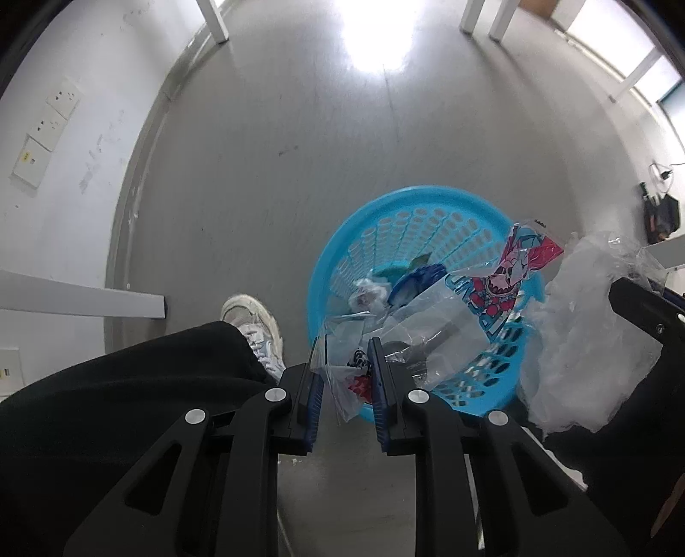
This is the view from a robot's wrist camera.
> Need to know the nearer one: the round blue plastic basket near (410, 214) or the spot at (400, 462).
Pretty sure it's the round blue plastic basket near (410, 214).
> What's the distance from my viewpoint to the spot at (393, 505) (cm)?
About 44.8 cm from the camera.
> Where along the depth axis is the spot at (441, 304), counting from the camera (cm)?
Close to 15.6 cm.
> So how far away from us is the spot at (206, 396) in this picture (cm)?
It's about 21.9 cm away.
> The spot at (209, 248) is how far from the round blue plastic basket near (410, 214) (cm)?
approx 42.6 cm
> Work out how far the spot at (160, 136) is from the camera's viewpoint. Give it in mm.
The spot at (160, 136) sits about 554 mm away.
